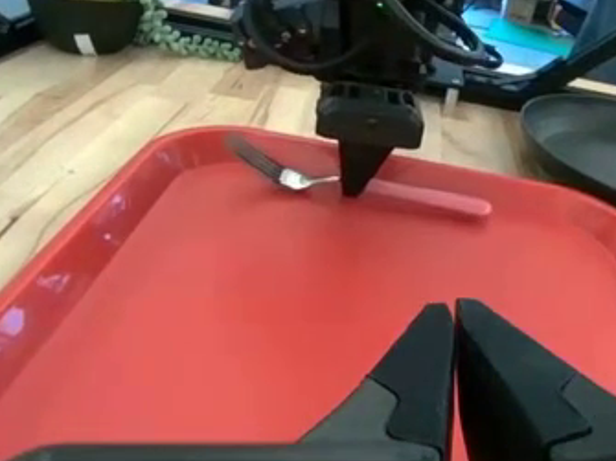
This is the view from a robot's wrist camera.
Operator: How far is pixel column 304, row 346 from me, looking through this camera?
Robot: Its depth is about 29.9cm.
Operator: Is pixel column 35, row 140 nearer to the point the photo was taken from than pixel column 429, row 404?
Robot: no
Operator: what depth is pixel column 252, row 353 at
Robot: Roughly 29.2cm from the viewpoint.
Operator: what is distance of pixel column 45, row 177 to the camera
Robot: Pixel column 45, row 177 sits about 40.7cm away.
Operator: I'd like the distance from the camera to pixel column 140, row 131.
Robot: Somewhere near 47.9cm.
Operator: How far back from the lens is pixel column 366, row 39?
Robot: Depth: 32.9cm.
